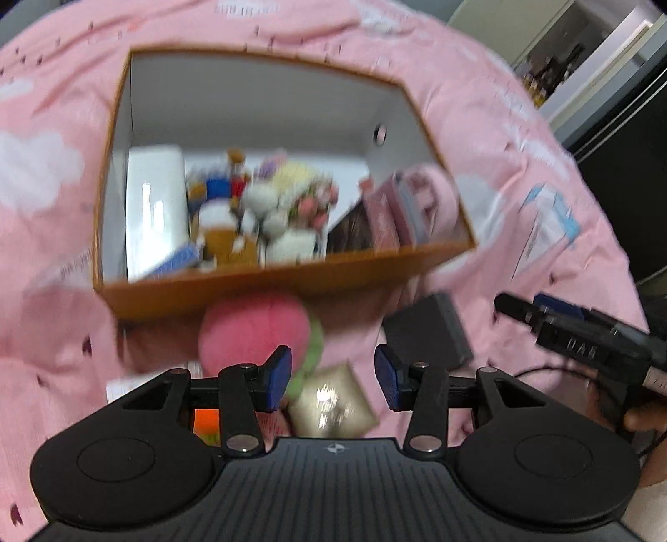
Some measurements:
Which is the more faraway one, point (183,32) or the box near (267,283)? Point (183,32)
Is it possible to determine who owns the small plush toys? No, the owner of the plush toys cannot be determined from the photo.
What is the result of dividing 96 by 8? The result is 12.
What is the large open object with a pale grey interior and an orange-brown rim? It is an open box.
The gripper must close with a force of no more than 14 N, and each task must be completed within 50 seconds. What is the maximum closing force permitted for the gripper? The maximum permitted closing force is 14 N.
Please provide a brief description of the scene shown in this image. A black two-fingered gripper is positioned over a patterned fabric surface on which an open container of assorted small items and several loose objects rest, while a second gripper is held at the right.
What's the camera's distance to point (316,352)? About 233 mm
